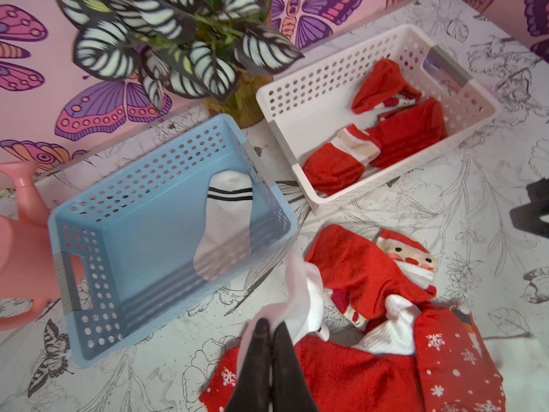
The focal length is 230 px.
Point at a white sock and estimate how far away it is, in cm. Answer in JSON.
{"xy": [229, 201], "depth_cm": 38.6}
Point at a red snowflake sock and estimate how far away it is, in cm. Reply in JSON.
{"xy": [460, 376], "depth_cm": 25.4}
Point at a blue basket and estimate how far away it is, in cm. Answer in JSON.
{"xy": [131, 226], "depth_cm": 39.7}
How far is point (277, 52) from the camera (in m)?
0.236
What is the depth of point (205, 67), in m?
0.264
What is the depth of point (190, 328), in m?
0.335
